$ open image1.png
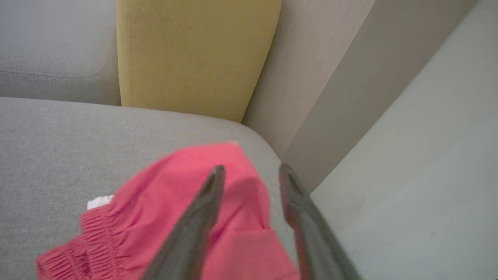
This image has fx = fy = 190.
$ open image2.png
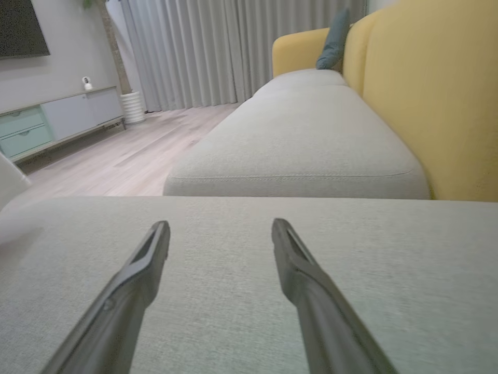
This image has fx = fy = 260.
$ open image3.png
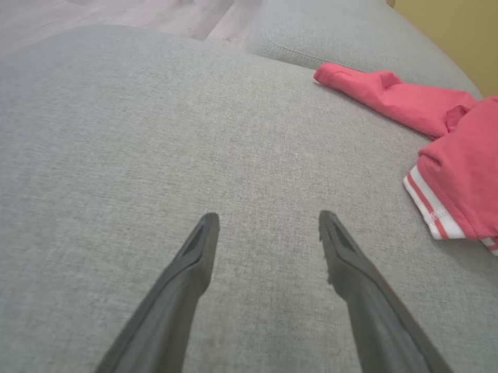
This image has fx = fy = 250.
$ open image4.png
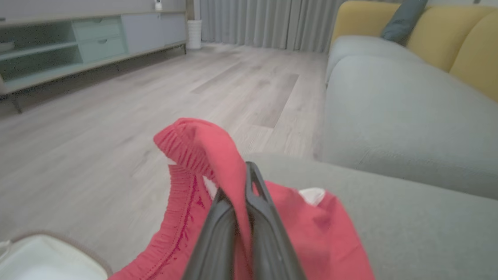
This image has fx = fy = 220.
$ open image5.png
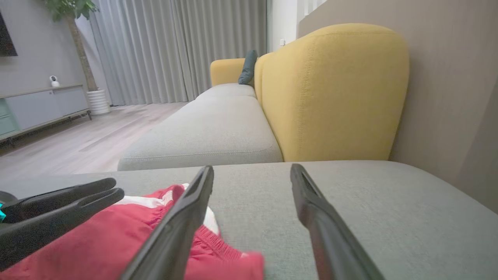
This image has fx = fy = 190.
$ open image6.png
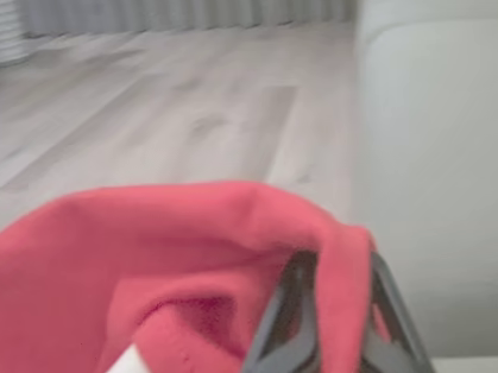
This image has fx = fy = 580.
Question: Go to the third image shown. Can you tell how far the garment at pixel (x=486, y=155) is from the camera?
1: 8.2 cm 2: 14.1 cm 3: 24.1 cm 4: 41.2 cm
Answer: 2

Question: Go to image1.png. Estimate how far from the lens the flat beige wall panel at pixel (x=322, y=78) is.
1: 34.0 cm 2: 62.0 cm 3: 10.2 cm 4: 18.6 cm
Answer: 1

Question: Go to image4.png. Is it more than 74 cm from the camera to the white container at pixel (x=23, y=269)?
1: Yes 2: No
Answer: 2

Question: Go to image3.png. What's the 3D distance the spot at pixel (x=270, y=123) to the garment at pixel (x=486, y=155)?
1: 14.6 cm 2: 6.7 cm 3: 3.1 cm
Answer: 1

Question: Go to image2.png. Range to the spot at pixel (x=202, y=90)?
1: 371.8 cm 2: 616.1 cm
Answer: 1

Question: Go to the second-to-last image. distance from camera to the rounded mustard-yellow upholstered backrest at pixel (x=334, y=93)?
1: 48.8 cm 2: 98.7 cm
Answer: 1

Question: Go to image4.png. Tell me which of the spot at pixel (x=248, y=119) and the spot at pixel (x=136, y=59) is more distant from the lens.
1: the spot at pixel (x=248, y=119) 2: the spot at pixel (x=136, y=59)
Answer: 2

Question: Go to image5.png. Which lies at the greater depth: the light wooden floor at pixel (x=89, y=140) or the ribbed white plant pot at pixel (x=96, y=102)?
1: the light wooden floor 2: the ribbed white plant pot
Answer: 2

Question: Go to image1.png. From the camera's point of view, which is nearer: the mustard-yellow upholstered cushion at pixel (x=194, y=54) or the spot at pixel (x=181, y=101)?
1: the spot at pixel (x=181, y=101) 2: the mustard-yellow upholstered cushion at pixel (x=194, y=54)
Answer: 2

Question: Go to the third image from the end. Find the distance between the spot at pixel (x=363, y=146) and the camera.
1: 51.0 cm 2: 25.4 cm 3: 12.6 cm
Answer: 1

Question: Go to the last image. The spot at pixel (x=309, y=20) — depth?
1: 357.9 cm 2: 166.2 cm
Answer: 1

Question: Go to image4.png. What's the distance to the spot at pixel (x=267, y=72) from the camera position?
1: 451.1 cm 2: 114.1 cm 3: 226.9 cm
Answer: 3

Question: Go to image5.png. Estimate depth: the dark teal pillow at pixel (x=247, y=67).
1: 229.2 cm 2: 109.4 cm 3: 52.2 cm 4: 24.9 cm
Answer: 1

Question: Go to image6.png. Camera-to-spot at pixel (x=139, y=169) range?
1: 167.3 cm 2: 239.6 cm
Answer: 1

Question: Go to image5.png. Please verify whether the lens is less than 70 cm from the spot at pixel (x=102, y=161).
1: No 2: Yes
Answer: 1

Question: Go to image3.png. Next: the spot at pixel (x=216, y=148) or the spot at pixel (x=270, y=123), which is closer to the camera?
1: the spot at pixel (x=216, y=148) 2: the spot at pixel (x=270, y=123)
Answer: 1

